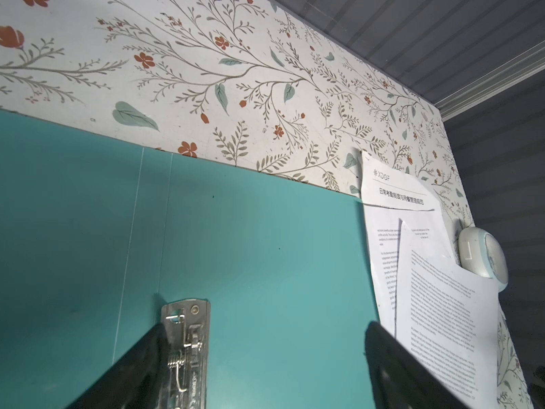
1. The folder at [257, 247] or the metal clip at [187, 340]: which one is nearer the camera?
Closer: the metal clip
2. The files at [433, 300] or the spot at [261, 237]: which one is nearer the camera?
Closer: the spot at [261, 237]
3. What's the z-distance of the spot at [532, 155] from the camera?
It's roughly 50.1 centimeters from the lens.
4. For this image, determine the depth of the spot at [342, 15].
Depth: 38.9 centimeters.
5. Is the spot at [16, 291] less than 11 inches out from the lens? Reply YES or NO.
YES
